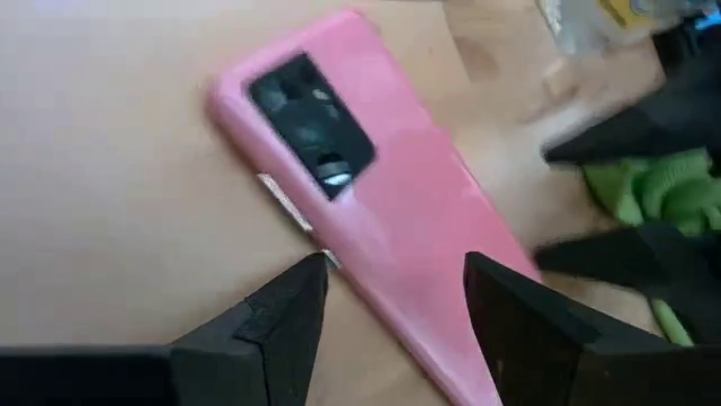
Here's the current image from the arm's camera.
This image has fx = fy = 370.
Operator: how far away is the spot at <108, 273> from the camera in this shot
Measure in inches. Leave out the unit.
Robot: 3.4
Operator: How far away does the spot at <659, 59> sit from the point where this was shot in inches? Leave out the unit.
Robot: 14.8
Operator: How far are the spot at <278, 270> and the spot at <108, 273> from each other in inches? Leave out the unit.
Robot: 1.7
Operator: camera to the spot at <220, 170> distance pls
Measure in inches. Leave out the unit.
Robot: 4.1
